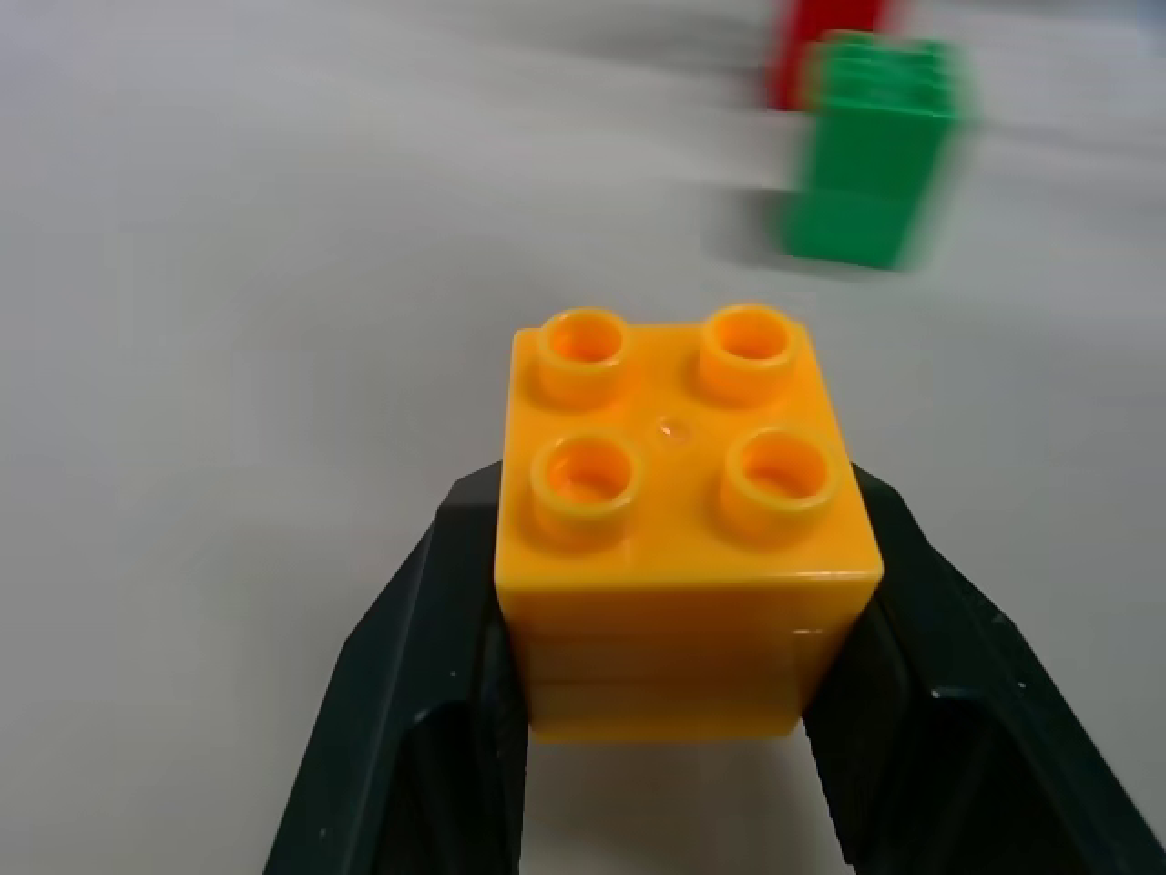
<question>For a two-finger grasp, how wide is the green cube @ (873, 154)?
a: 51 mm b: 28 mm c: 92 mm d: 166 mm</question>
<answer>b</answer>
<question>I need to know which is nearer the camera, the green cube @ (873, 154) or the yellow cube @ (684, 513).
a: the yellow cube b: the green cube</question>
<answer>a</answer>
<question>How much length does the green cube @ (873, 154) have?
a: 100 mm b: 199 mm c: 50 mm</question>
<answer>c</answer>
